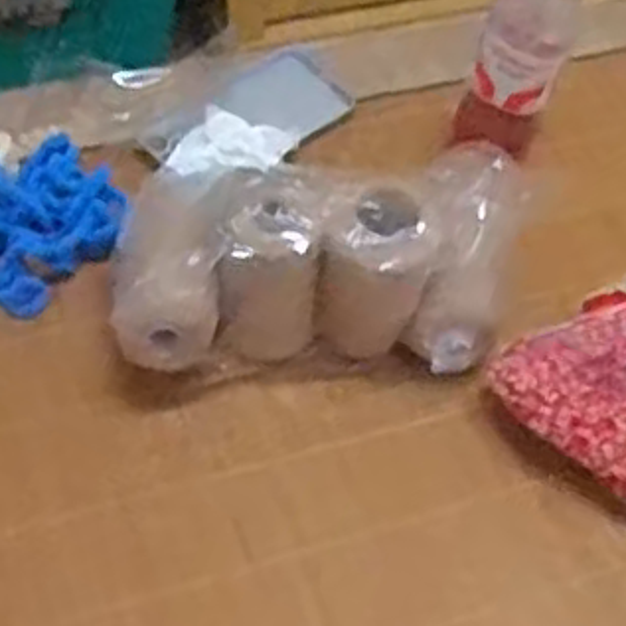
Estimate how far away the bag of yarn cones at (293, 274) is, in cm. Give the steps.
Edges: (115, 258), (510, 258)
Physical span ≈ 22.8 cm
Apparent span = 510 - 115 = 395 px
Focal length ≈ 1130 px
Depth = focal length · physical span / apparent span = 1130 · 22.8 / 395 = 65.2 cm
